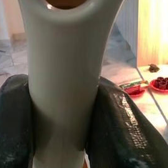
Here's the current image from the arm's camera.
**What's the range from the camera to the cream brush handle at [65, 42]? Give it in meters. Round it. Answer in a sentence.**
The distance from the camera to the cream brush handle at [65, 42] is 0.06 meters.

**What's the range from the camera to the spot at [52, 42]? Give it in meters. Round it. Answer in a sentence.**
The distance from the camera to the spot at [52, 42] is 0.06 meters.

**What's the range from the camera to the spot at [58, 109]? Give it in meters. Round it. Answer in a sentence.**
The distance from the camera to the spot at [58, 109] is 0.07 meters.

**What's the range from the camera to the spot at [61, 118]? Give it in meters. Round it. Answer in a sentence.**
The distance from the camera to the spot at [61, 118] is 0.08 meters.

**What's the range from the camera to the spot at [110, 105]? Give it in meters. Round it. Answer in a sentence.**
The distance from the camera to the spot at [110, 105] is 0.08 meters.

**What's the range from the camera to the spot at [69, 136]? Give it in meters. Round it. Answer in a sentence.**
The distance from the camera to the spot at [69, 136] is 0.08 meters.

